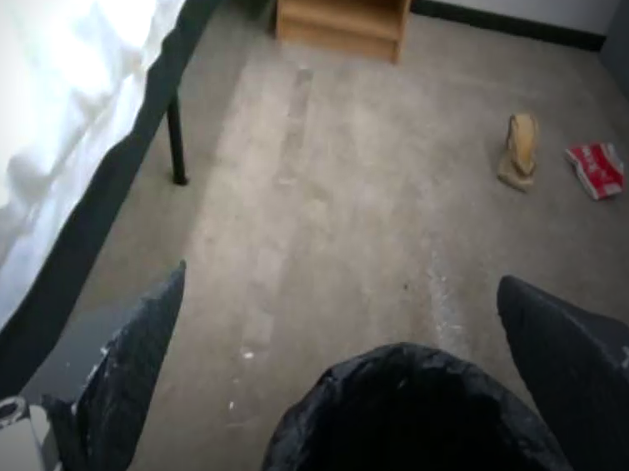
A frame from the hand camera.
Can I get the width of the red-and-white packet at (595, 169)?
12.4 cm.
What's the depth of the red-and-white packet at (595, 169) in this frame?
107.2 cm.
